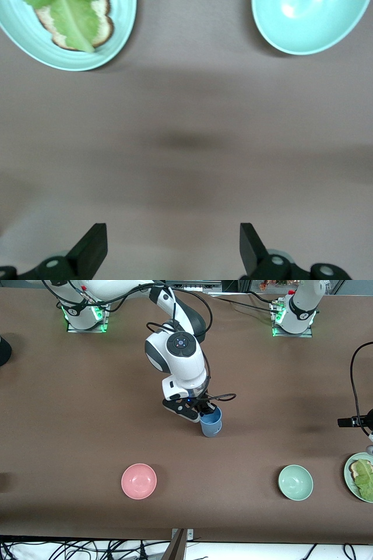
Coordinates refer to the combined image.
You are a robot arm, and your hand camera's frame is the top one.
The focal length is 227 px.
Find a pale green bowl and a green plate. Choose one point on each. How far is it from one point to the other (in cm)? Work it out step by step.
Pale green bowl: pixel (308, 23), depth ≈ 30.7 cm
Green plate: pixel (122, 41), depth ≈ 31.5 cm
Difference across the image ≈ 25.8 cm
Depth difference = 31.5 - 30.7 = 0.8 cm
Straight-line distance = sqrt(difference across the image^2 + depth difference^2) = sqrt(25.8^2 + 0.8^2) = 25.8 cm
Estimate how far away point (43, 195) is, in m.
0.46
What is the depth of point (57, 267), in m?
0.10
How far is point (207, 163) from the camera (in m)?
0.42
